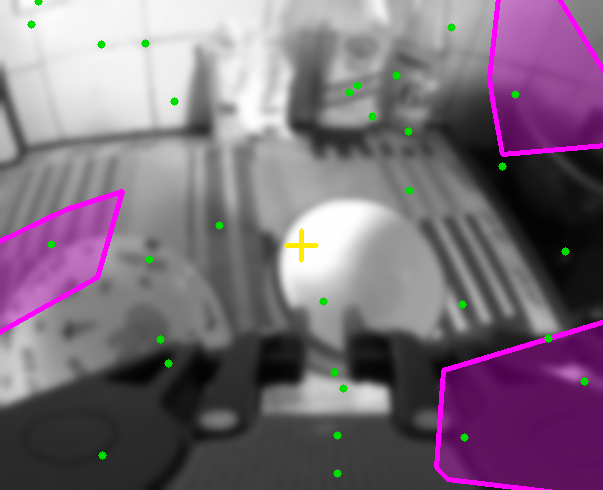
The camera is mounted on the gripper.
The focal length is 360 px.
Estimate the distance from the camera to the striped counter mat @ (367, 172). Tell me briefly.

I'd say 44.5cm.

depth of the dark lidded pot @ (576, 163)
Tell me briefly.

The depth is 36.9cm.

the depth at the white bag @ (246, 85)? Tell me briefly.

The camera is 40.5cm from the white bag @ (246, 85).

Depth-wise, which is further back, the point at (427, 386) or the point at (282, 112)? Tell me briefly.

Looks like the point at (282, 112).

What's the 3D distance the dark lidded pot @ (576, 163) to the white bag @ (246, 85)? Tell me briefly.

Roughly 44.1cm in a straight line.

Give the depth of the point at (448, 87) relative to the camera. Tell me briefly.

49.9cm.

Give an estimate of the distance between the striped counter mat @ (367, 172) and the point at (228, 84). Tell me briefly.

They're about 20.4cm apart.

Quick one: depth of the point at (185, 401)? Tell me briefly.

Roughly 7.6cm.

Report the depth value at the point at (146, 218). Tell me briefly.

Looks like 36.4cm.

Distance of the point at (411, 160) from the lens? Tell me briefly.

Approximately 47.5cm.

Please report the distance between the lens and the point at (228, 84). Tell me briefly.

40.0cm from the camera.

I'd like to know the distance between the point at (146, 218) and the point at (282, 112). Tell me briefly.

Approximately 20.8cm.

